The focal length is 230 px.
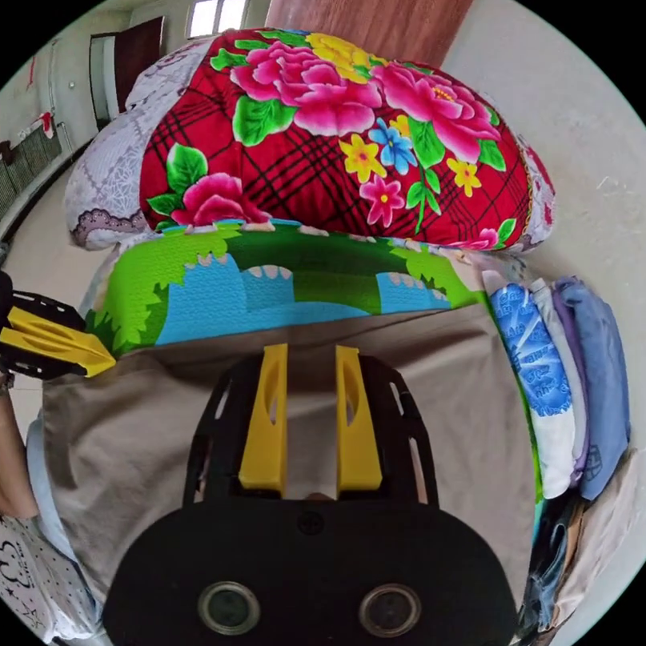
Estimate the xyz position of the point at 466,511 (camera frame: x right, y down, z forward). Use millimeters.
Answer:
(197, 239, 196)

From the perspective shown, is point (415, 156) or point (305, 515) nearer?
point (305, 515)

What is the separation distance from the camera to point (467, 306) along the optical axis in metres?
0.373

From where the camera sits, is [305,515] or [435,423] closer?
[305,515]

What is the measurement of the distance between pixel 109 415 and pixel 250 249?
269 mm

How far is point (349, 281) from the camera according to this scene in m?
0.313

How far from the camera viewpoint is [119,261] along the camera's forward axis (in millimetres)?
249

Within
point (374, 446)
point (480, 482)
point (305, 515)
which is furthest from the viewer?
point (480, 482)

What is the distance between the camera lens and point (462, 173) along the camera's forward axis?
1.103ft

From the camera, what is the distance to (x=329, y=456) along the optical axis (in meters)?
0.200

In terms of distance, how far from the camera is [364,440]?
0.221ft

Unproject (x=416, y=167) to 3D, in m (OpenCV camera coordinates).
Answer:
(0.159, -0.263, 0.318)

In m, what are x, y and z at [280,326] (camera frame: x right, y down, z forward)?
(-0.048, 0.003, 0.255)

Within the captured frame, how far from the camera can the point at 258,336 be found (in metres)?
0.242

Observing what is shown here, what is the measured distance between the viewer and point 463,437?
0.248 meters

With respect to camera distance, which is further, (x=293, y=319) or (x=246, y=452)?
(x=293, y=319)

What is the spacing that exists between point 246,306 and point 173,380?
11.6 cm

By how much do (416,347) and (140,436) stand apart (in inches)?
13.57

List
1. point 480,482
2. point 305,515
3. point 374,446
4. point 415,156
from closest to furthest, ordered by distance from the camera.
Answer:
1. point 305,515
2. point 374,446
3. point 480,482
4. point 415,156

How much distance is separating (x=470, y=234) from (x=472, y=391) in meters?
0.303

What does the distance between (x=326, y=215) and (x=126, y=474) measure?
1.328ft

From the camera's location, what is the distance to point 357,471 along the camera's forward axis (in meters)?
0.058

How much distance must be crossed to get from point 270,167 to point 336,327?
0.222 metres
